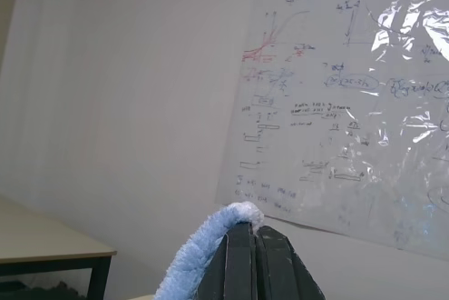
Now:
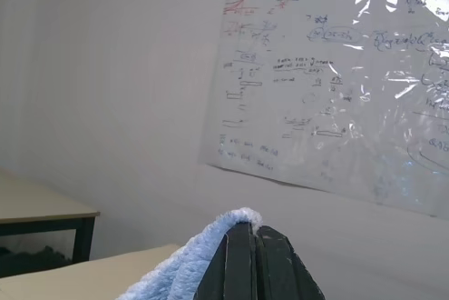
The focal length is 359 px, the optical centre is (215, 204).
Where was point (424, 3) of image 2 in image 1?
[439, 53]
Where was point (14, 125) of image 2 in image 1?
[36, 161]
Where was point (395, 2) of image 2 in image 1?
[410, 51]
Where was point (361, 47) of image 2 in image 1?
[378, 94]
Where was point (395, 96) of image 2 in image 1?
[414, 141]
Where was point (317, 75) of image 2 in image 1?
[335, 120]
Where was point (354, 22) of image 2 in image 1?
[370, 70]
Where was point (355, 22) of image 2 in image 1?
[371, 70]
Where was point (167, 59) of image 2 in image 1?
[186, 102]
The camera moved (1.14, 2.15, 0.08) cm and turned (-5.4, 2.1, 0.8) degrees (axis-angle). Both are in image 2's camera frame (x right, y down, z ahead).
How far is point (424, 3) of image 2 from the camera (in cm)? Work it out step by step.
Match in image 1: (439, 53)
Lens distortion: small
Corrected for the turn = (439, 53) rotated by (5.4, -2.1, -0.8) degrees = (428, 12)
Disparity in y = 12 - 3 = 9 px, too small to triangulate
Depth by eye ≈ 78.4 cm
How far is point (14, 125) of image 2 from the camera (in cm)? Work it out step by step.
Match in image 1: (36, 161)
Lens distortion: small
Corrected for the turn = (36, 161) rotated by (5.4, -2.1, -0.8) degrees = (15, 128)
Disparity in y = 128 - 125 = 3 px, too small to triangulate
Depth by eye ≈ 172.9 cm
